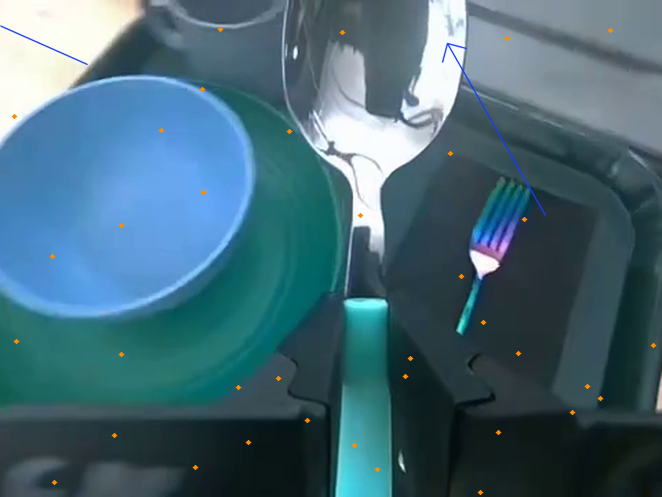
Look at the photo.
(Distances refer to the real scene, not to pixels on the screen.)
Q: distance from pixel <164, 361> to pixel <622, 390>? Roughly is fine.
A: 269 millimetres
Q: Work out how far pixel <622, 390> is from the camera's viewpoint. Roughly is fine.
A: 259 millimetres
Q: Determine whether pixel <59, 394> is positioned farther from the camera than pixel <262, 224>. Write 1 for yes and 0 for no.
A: 0
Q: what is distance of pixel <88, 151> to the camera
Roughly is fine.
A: 279 millimetres
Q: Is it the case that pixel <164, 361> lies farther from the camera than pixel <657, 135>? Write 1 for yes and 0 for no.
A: 0
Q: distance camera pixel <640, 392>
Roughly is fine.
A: 252 millimetres
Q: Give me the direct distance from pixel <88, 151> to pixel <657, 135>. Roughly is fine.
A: 440 millimetres
